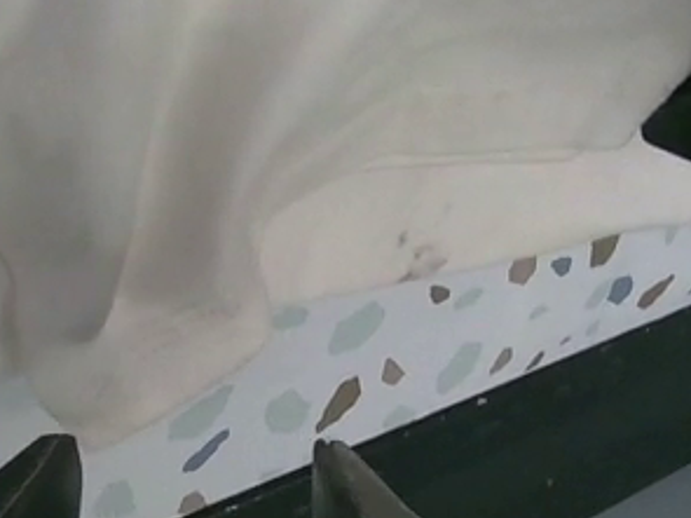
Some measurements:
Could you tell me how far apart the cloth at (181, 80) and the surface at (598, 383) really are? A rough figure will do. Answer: 25 cm.
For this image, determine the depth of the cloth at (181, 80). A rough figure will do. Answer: 18 cm.
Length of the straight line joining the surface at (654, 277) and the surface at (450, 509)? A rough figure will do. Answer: 12 cm.
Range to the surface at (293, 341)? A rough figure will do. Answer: 24 cm.
